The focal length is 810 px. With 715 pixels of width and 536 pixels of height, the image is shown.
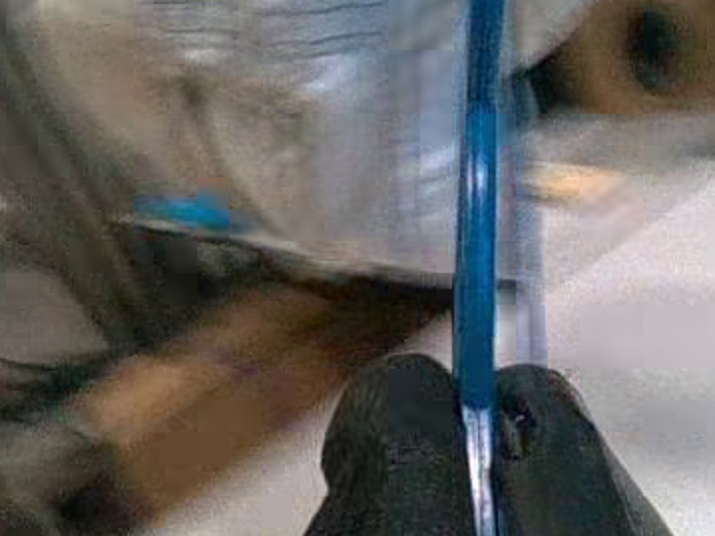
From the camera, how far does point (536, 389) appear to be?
0.080m

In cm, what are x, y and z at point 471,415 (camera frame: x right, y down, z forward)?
(1.2, 1.5, 8.3)

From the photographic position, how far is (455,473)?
0.232 feet

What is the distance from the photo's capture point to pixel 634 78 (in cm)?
91.4

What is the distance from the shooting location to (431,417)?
78 mm

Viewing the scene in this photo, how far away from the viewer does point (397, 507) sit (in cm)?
6.5

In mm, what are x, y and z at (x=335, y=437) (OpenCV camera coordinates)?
(-2, 17, 82)

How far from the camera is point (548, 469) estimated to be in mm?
69

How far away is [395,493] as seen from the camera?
0.219 ft

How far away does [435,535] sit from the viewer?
0.206ft

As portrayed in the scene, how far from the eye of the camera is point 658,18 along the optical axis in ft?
2.836
